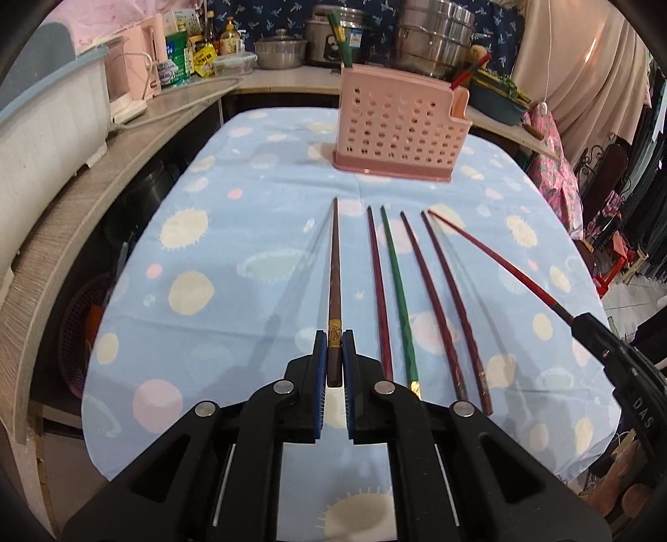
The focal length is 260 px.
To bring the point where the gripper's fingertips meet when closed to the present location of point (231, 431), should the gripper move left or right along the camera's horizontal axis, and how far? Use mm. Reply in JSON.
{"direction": "left", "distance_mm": 30}

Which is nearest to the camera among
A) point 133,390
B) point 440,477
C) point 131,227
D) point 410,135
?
point 440,477

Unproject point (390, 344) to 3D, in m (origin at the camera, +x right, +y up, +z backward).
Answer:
(0.046, -0.061, -0.201)

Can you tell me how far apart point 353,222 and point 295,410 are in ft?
0.763

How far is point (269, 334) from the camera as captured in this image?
0.197 metres

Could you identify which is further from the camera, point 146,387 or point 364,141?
point 364,141

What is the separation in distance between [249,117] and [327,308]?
0.471m

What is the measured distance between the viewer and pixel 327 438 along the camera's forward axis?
15.3cm

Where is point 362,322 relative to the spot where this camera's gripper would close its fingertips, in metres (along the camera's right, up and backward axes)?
(0.024, -0.009, -0.080)

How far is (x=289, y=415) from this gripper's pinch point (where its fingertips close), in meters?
0.065

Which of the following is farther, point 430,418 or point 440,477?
point 430,418

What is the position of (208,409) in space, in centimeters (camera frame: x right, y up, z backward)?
(-3.7, -4.1, -6.0)

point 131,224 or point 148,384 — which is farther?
point 131,224

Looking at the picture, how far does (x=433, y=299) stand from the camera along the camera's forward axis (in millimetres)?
226

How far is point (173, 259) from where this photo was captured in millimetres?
229

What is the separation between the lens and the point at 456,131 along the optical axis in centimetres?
28.7

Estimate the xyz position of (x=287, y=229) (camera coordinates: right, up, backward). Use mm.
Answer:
(-50, 43, -265)

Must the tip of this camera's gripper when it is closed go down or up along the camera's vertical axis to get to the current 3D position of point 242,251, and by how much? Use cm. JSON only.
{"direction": "up", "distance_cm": 5.4}

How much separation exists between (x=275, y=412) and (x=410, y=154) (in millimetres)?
345

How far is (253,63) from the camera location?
58.9cm

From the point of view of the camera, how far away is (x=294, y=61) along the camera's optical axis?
2.152 feet

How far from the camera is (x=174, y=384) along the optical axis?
0.160 m

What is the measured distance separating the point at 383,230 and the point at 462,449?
0.247 meters

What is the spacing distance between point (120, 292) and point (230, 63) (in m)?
0.745

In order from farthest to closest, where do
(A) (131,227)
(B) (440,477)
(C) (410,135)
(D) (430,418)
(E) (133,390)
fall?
1. (A) (131,227)
2. (C) (410,135)
3. (E) (133,390)
4. (D) (430,418)
5. (B) (440,477)

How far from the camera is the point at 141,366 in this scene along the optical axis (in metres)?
0.162

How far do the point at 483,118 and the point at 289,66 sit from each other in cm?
66.5
